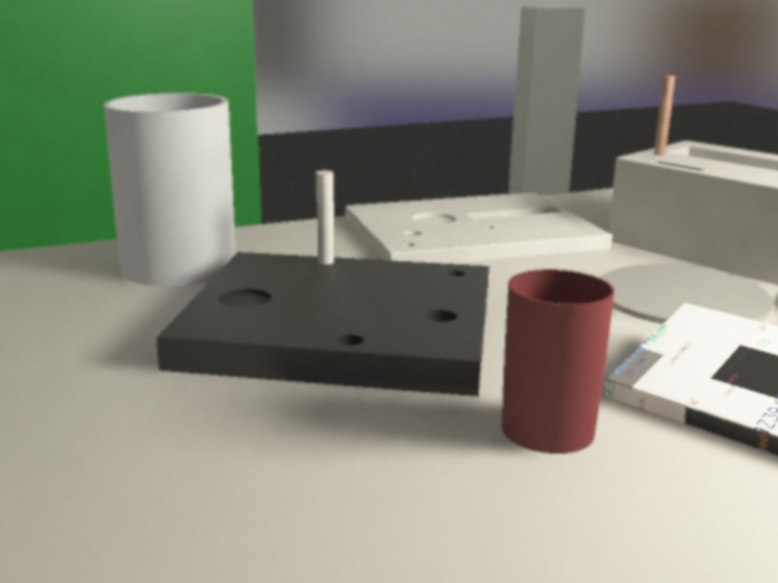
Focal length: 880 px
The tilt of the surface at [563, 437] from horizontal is 88°.
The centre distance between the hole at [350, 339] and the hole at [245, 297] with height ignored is 3 inches.
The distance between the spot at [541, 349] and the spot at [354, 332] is 4 inches.
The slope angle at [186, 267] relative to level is 90°.
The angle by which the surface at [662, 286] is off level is 0°.
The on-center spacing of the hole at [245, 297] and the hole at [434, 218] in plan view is 9 inches.
